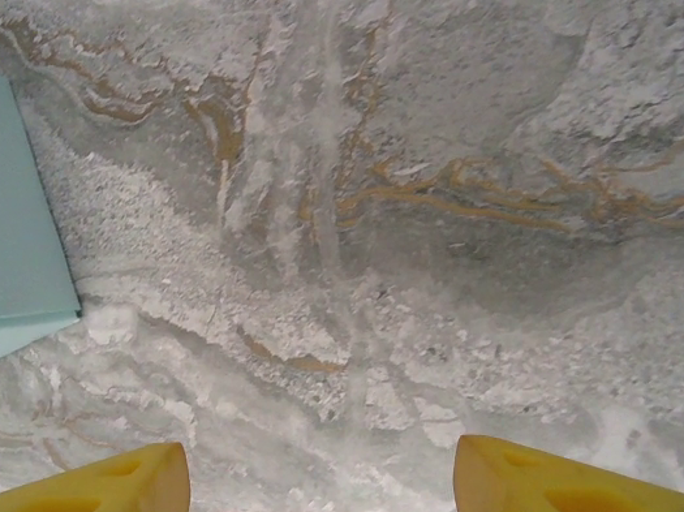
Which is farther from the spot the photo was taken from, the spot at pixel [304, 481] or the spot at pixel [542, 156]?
The spot at pixel [304, 481]
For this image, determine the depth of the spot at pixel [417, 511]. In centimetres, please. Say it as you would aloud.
Fifteen centimetres
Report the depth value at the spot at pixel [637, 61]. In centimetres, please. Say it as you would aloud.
Fourteen centimetres
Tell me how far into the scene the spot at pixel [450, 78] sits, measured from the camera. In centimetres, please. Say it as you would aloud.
Fifteen centimetres
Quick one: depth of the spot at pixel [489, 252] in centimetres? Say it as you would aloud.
Fifteen centimetres
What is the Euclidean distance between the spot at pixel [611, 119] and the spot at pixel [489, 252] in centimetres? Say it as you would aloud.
Five centimetres
